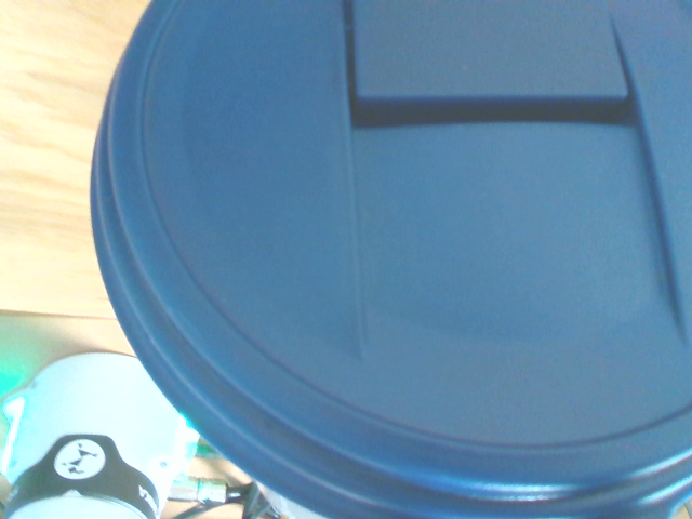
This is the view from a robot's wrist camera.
What depth would a depth sensor at the camera report for the point at (65, 55)? ~313 mm.
Camera distance of the point at (35, 88)? ~322 mm.
Now determine: the point at (31, 58) or the point at (193, 490), which is farther from the camera? The point at (193, 490).
The point at (84, 251) from the point at (43, 40), distance? ~120 mm.
Between the point at (91, 330) and the point at (84, 251), what's closest to the camera? The point at (84, 251).
Please report the distance between the lens and the point at (43, 40). ~308 mm.
